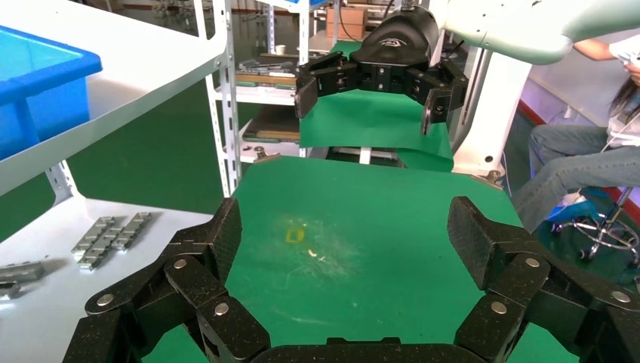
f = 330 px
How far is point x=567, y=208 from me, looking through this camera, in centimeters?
203.5 centimeters or so.
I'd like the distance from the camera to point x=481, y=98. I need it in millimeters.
Its depth is about 2004 millimeters.
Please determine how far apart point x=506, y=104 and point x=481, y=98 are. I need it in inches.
approx 5.8 inches
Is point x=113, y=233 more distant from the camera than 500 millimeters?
yep
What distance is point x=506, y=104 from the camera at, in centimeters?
It's about 197.7 centimeters away.
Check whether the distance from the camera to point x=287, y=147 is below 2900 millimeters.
yep
